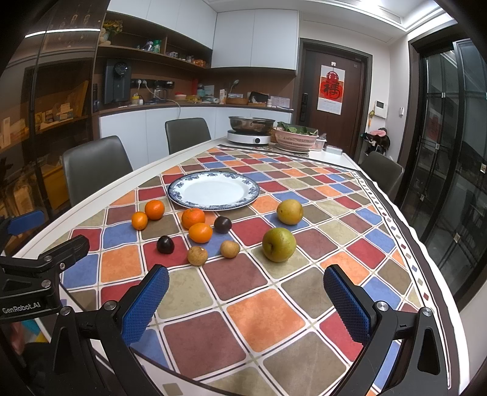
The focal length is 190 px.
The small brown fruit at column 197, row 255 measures 3 cm across.
